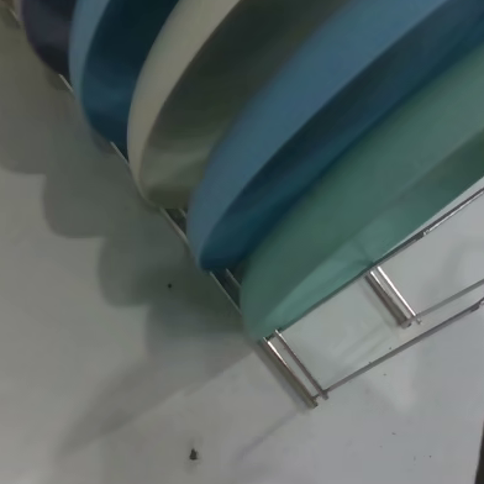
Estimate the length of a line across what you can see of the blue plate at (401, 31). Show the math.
Actual size ≈ 3.0 cm
Edges: (310, 39), (378, 120)
Size in the image = √((378 - 310)² + (120 - 39)²) = 106 px
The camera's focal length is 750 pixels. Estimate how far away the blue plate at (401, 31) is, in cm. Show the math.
Depth = focal length × actual size / size in the image = 750 × 3.0 / 106 = 21.2 cm
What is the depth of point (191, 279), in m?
0.337
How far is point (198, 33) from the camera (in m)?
0.218
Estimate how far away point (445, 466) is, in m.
0.359
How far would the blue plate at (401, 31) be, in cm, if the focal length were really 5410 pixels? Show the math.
Depth = focal length × actual size / size in the image = 5410 × 3.0 / 106 = 153.1 cm
